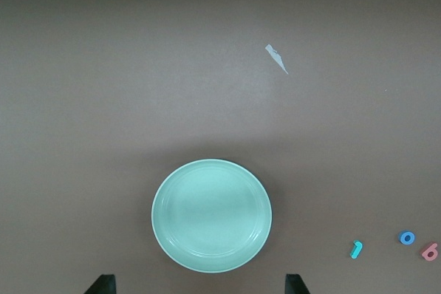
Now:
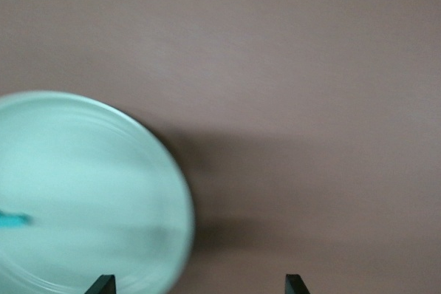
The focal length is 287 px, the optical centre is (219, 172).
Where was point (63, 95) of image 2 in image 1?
[203, 160]
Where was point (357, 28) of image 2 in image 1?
[332, 91]
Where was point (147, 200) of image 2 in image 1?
[246, 200]
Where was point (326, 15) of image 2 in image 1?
[314, 90]
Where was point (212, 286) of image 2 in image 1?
[287, 240]
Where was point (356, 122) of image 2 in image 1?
[344, 136]
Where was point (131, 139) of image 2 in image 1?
[233, 172]
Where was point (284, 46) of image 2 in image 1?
[297, 110]
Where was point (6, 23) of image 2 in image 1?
[167, 133]
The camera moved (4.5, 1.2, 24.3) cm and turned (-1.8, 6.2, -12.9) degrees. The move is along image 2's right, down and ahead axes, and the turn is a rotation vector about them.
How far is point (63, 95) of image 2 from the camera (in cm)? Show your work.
In image 1: (203, 160)
Lens distortion: small
With the camera's turn undone = (203, 160) rotated by (1.8, -6.2, 12.9) degrees = (176, 144)
Shift in x = 176 − 63 = 113 px
Pixels from centre = 176 − 219 = -43 px
Depth = (focal length × move right − pixels from centre × move ahead) / shift = (287 × 4.5 − (-43) × 24.3) / 113 = (1291.5 − (-1044.9)) / 113 = 2336.4 / 113 = 20.7 cm
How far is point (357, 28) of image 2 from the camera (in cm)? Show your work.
In image 1: (332, 91)
Lens distortion: small
With the camera's turn undone = (332, 91) rotated by (1.8, -6.2, 12.9) degrees = (314, 108)
Shift in y = 108 − 28 = 80 px
Pixels from centre = 108 − 172 = -64 px
Depth = (focal length × move down − pixels from centre × move ahead) / shift = (287 × 1.2 − (-64) × 24.3) / 80 = (344.4 − (-1555.2)) / 80 = 1899.6 / 80 = 23.7 cm
